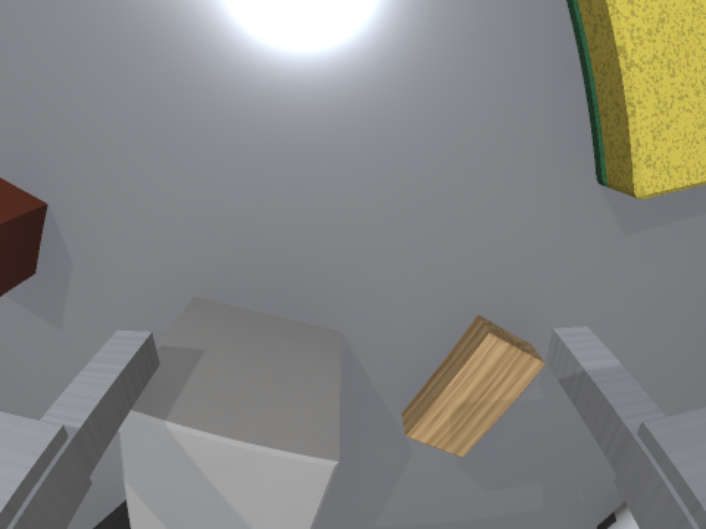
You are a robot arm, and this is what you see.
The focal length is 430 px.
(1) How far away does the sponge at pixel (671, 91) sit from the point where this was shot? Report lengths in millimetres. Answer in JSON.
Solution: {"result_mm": 98}
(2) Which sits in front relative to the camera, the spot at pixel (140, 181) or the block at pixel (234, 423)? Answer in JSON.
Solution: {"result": "block at pixel (234, 423)"}
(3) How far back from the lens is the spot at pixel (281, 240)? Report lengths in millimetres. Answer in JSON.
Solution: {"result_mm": 140}
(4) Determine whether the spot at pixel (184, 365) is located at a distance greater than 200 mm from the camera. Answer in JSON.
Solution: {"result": false}
